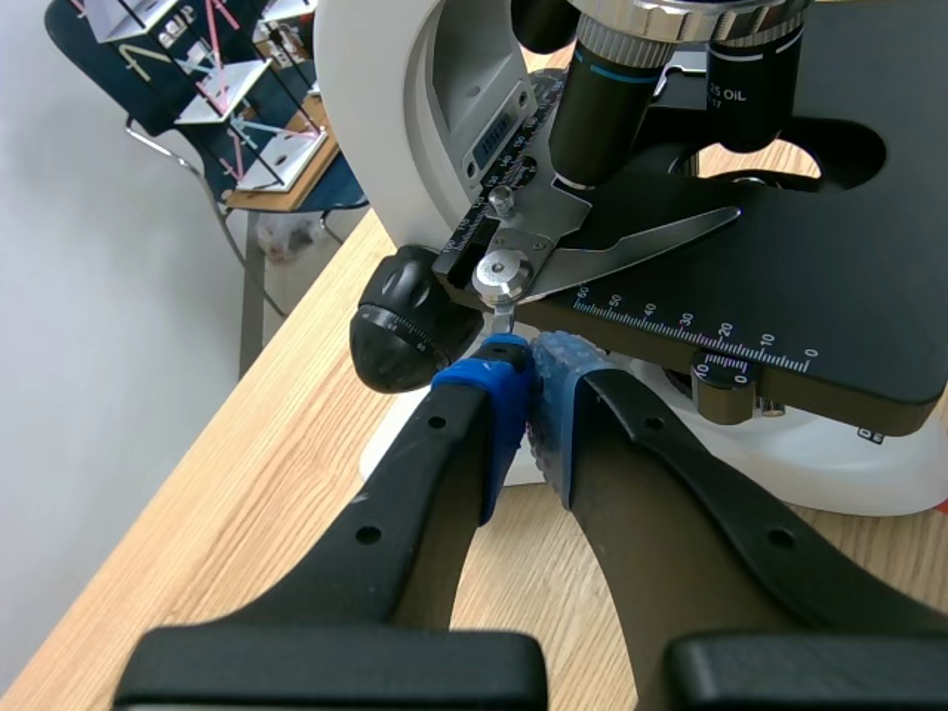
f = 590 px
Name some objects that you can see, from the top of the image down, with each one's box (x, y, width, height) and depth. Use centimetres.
1. dark blue chair: [44, 0, 323, 265], 106.9 cm
2. white shelf model: [175, 59, 95, 65], 105.4 cm
3. wooden board: [227, 96, 112, 116], 105.2 cm
4. white shelf model: [237, 130, 90, 63], 111.9 cm

